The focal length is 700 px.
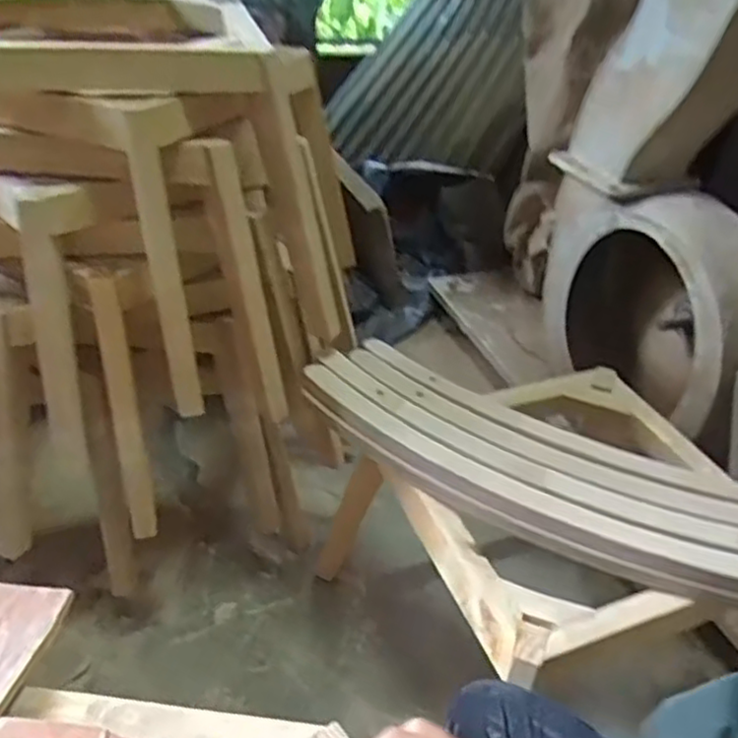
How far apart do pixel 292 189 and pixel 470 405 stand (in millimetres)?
401

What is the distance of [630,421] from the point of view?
3.753ft

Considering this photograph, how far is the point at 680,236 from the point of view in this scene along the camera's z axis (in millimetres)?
1147

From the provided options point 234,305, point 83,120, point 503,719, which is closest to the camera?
point 503,719

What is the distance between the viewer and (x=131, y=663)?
3.727 ft

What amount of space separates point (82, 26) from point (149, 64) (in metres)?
0.431

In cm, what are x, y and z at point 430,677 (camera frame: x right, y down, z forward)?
(9.9, 49.8, 108.9)

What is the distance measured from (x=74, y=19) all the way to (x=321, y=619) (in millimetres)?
1091

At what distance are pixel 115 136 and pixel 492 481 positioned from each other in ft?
2.059

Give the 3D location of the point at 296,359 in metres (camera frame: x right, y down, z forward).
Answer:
(-0.113, -0.013, 1.109)

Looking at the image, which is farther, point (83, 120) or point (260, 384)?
point (260, 384)

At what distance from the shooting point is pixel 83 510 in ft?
4.023

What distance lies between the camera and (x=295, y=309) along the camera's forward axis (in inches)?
43.57

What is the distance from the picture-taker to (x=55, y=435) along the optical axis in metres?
1.072

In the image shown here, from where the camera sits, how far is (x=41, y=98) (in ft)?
2.906

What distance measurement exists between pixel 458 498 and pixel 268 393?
35.6 cm

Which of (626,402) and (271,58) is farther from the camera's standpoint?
(626,402)

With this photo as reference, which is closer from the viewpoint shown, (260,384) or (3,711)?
(3,711)

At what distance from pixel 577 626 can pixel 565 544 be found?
4.07 inches

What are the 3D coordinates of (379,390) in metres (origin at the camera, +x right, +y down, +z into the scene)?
(0.017, 0.035, 1.039)

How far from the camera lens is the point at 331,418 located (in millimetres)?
1028

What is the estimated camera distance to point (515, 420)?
0.991m

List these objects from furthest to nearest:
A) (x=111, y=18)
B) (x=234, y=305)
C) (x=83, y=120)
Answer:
(x=111, y=18), (x=234, y=305), (x=83, y=120)
